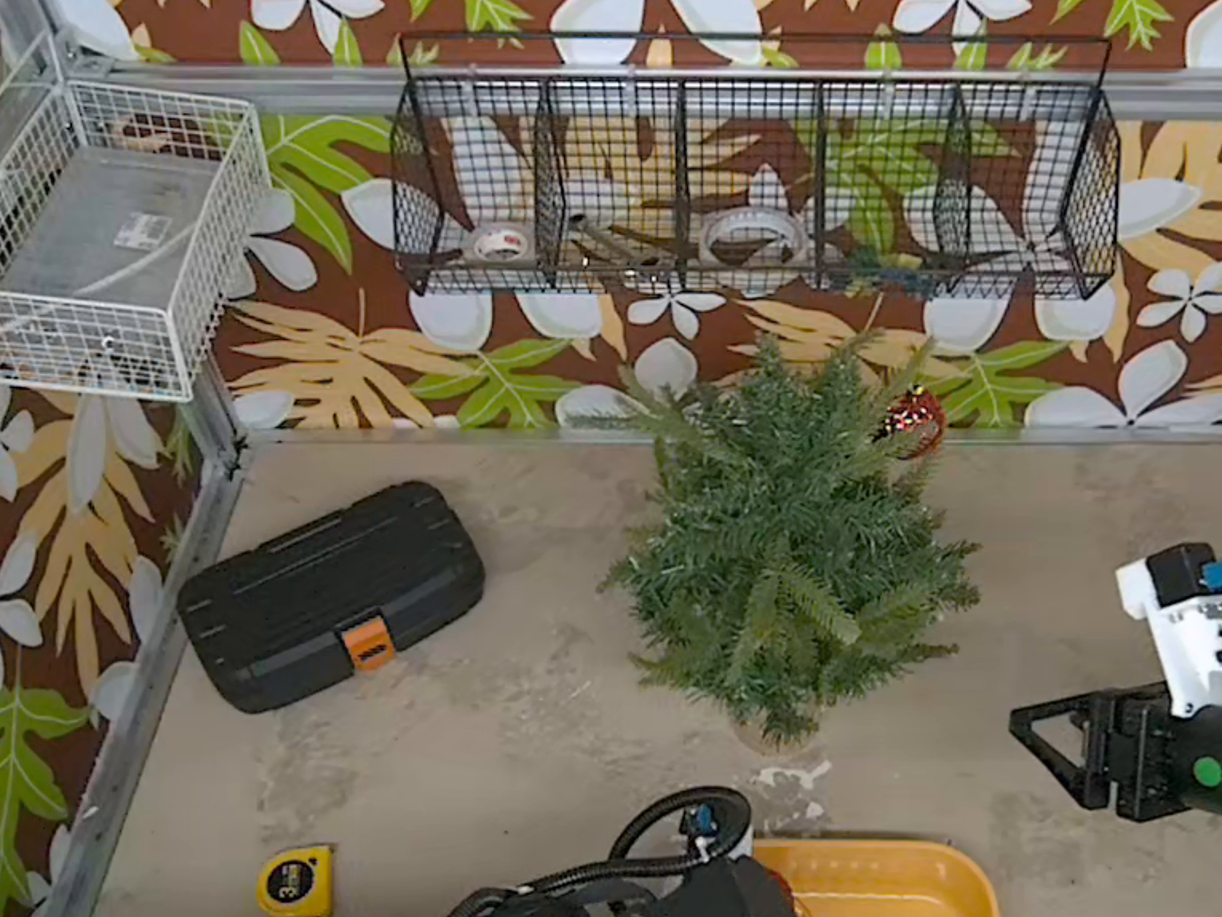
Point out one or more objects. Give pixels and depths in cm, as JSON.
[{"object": "white tape roll", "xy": [754, 234], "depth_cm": 100.2}, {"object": "black wire basket", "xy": [548, 160], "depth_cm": 98.1}, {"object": "black plastic tool case", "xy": [299, 609], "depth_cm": 102.4}, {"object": "small green christmas tree", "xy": [785, 558], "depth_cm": 77.3}, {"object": "white wire basket", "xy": [83, 240], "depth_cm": 87.2}]
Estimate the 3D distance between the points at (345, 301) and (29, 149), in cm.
30.8
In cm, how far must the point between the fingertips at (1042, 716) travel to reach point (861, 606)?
15.3
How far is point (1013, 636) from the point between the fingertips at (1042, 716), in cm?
36.7
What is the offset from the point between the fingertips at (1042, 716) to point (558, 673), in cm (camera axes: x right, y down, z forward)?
-34.5, 0.7, 33.1
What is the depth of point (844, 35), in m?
0.93
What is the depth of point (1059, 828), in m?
0.96
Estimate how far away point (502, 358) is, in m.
1.20
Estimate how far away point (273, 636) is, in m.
1.00
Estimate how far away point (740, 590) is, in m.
0.77
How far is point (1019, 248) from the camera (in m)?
1.11
